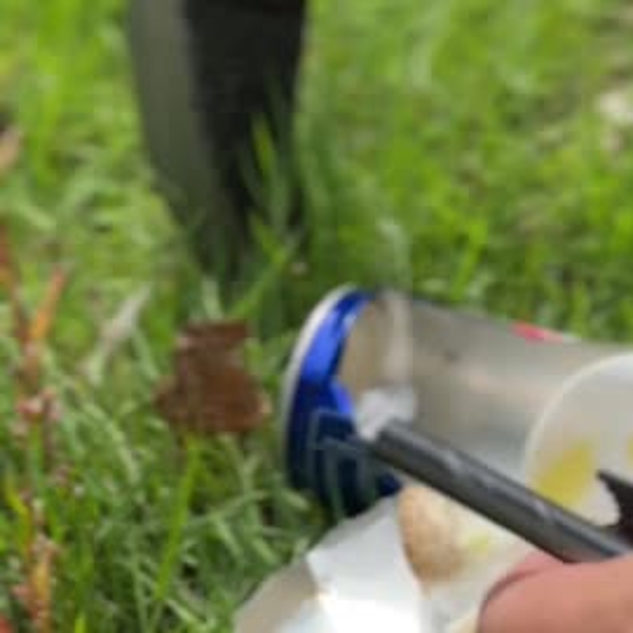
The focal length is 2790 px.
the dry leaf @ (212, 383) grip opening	1.2 in
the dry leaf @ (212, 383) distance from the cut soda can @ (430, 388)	2.5 in
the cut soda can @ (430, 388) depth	31.0 in
